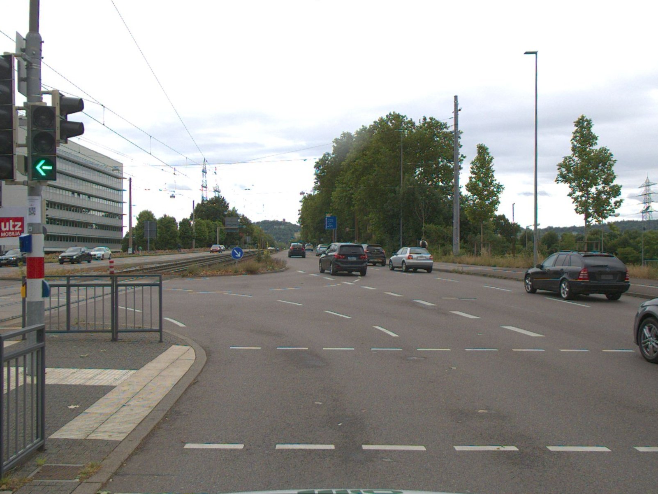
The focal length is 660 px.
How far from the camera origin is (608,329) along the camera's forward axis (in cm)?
1315

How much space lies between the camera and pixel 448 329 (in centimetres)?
1278

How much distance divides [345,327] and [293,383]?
5395mm

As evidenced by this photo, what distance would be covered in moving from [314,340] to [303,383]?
328 centimetres

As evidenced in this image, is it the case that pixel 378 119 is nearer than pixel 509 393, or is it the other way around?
pixel 509 393

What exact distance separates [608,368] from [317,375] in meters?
3.85

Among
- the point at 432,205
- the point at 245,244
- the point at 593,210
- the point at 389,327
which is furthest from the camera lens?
the point at 432,205

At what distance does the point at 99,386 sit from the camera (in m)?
7.28

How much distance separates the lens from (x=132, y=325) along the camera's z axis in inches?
463

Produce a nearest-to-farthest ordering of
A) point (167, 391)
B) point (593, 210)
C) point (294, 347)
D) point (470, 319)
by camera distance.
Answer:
point (167, 391) < point (294, 347) < point (470, 319) < point (593, 210)

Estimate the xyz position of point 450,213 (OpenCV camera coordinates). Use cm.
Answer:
(1134, -295, 6251)

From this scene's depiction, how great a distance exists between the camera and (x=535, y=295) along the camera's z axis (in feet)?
70.0

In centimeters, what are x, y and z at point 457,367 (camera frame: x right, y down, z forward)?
(170, 152, 886)

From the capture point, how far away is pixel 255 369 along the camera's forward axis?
8.60 m

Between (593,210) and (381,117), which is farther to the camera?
(381,117)

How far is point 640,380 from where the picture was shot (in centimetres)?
812

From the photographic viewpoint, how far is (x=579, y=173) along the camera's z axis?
1379 inches

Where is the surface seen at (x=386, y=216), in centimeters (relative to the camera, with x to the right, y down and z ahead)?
(606, -305, 6966)

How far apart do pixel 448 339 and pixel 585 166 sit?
87.4ft

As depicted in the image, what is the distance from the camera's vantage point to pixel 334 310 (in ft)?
53.6

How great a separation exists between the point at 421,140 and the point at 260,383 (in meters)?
60.9

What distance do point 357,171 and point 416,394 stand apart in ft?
213

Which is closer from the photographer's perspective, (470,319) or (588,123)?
(470,319)
